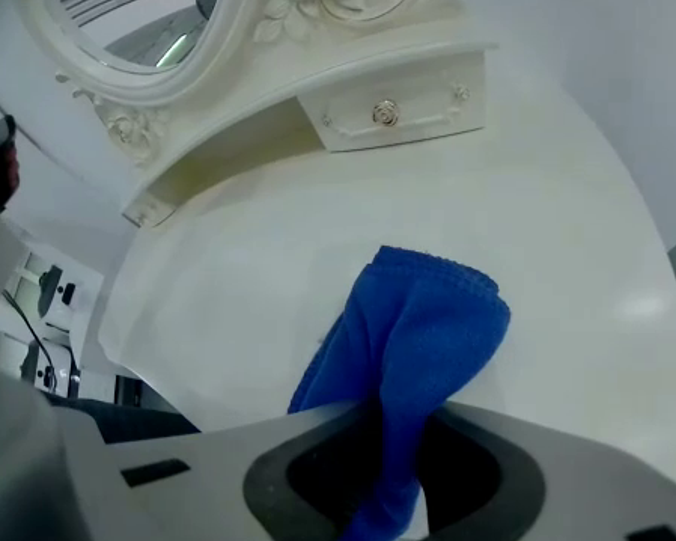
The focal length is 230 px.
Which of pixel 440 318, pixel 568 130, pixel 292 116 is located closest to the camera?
pixel 440 318

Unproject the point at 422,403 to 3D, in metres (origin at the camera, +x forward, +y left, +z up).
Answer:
(0.078, -0.032, -0.054)

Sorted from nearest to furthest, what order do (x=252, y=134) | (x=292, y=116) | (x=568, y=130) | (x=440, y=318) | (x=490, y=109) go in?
(x=440, y=318) → (x=568, y=130) → (x=490, y=109) → (x=292, y=116) → (x=252, y=134)

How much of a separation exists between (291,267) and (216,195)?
0.262 metres

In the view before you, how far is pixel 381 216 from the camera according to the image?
181 mm

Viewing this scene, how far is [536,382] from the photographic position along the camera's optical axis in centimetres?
8.2

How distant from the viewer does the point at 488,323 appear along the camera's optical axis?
87 millimetres

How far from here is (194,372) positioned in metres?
0.218

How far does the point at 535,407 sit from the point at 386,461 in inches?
3.31

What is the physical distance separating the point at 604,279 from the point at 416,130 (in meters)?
0.196

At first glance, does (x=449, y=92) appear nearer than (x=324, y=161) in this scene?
Yes

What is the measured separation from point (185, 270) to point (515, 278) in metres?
0.380

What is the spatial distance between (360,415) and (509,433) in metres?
0.056

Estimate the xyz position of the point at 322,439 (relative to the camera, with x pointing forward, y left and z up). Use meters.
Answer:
(0.065, 0.008, -0.055)

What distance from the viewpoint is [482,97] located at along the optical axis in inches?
5.78

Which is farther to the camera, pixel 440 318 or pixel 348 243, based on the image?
pixel 348 243

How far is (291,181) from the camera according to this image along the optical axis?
270 mm

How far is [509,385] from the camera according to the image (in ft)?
0.294

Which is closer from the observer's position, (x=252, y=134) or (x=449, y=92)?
(x=449, y=92)

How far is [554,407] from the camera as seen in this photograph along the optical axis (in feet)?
0.235

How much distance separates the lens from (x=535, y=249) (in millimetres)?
110

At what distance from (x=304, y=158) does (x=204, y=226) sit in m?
0.184

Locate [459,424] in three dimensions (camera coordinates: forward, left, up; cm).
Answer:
(6.2, -4.1, -5.5)
